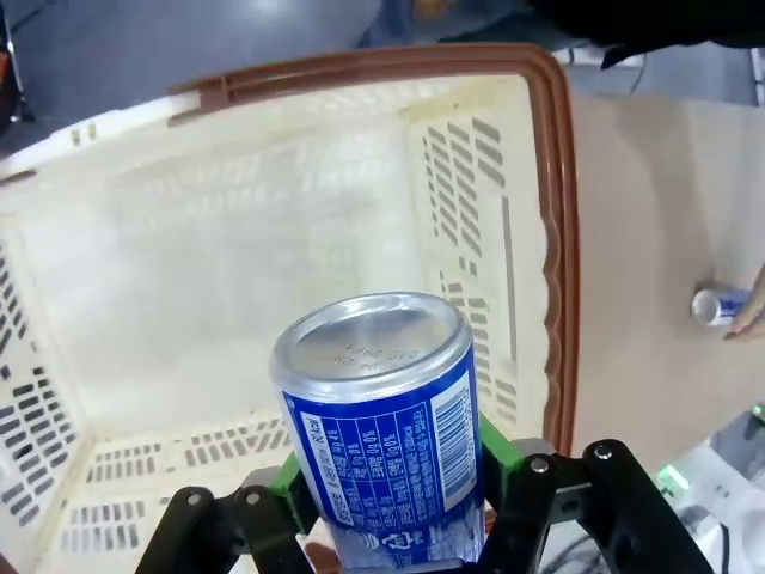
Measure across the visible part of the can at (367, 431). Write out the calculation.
Actual size ≈ 4.8 cm
Edges: (292, 438), (478, 423)
Size in pixels = sqrt((478 - 292)^2 + (438 - 423)^2) = 187 px
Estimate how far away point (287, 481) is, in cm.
11.1
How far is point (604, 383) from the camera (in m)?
0.493
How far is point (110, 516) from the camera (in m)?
0.258
